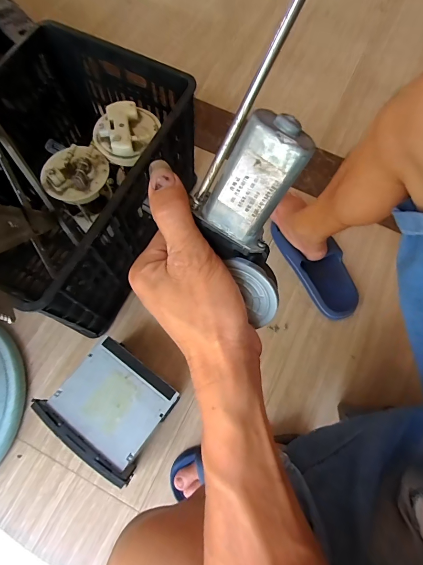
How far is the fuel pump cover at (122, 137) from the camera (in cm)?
56.7
